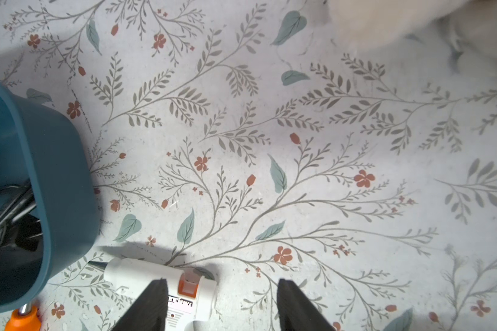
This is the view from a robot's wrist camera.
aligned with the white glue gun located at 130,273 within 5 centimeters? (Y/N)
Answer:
N
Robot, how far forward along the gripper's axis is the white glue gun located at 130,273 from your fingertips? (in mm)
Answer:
Approx. 63 millimeters.
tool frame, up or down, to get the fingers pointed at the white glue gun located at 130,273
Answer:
Down.
